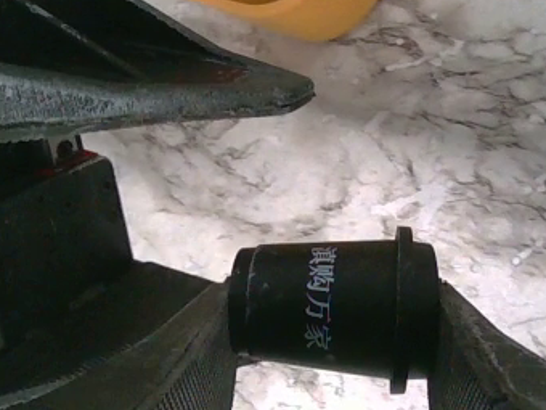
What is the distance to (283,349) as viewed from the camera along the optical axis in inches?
5.31

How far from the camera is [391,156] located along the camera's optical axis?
35.0cm

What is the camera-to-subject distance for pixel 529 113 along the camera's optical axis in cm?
30.9

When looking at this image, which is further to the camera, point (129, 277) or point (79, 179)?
point (129, 277)

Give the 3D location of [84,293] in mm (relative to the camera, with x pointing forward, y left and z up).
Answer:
(197, 57, -27)

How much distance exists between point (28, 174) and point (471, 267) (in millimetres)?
216

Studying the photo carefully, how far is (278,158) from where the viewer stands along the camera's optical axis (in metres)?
0.396

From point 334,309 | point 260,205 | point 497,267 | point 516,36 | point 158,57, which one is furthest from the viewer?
point 260,205

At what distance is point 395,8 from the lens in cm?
37.0

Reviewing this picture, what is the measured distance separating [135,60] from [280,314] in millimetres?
71

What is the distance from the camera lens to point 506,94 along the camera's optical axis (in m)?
0.319

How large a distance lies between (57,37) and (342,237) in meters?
0.221

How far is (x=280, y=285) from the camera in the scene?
0.438 feet

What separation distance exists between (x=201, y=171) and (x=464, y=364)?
35.2 cm

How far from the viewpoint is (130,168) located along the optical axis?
1.565 ft

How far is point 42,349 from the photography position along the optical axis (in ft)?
0.607

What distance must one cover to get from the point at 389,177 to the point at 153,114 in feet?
0.739

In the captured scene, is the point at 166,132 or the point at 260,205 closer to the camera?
the point at 260,205

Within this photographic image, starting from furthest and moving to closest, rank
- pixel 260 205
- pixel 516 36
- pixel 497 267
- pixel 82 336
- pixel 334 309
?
pixel 260 205 → pixel 516 36 → pixel 497 267 → pixel 82 336 → pixel 334 309

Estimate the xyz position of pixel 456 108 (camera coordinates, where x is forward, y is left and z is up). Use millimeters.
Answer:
(333, -99, 52)

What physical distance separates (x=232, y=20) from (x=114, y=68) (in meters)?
0.312

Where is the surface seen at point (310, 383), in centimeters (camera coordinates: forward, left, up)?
(34.7, -2.1, -9.9)

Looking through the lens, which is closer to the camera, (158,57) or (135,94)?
(135,94)
